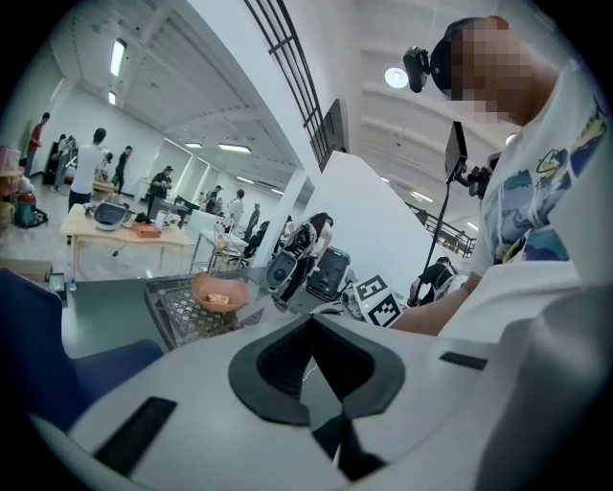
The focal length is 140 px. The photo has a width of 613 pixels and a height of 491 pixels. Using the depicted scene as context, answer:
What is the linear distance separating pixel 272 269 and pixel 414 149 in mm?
6069

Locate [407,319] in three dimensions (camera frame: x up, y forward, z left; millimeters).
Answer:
(-144, 223, -186)

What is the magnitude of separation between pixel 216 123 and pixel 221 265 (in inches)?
128.13

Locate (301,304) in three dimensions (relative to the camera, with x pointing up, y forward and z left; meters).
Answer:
(-1.037, 2.338, 0.125)

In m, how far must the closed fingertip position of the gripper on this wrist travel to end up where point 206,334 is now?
0.53

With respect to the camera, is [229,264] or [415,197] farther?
[415,197]

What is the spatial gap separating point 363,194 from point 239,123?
328.6cm

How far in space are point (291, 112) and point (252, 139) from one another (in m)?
1.47

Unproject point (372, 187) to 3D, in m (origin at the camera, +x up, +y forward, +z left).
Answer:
(1.462, 3.473, -1.658)

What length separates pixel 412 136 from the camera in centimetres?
356.9

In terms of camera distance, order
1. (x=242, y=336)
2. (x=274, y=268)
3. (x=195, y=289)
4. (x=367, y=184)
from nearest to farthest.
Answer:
(x=242, y=336) → (x=195, y=289) → (x=274, y=268) → (x=367, y=184)

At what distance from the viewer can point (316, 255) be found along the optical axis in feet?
5.97

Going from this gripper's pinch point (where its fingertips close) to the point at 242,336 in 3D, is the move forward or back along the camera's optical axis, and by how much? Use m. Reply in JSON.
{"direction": "back", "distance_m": 0.041}

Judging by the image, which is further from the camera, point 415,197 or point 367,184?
point 415,197

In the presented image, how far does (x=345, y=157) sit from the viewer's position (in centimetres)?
375.0

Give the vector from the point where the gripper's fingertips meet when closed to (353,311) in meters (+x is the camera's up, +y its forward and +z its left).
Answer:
(-0.067, 0.127, -0.072)

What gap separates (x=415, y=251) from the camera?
307.2 cm

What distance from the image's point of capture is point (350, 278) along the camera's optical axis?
3.05 meters

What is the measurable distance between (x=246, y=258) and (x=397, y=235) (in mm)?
3711

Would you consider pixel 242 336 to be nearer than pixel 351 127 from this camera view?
Yes

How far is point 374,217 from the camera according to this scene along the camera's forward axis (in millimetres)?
3384

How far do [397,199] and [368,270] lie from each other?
1.98m

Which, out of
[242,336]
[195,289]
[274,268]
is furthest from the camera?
[274,268]

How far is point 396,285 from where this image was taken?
3092 mm

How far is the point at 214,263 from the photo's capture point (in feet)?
6.64

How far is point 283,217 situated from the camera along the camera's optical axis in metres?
3.11

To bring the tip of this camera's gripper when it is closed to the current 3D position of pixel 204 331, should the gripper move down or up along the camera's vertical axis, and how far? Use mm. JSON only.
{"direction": "down", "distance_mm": 257}
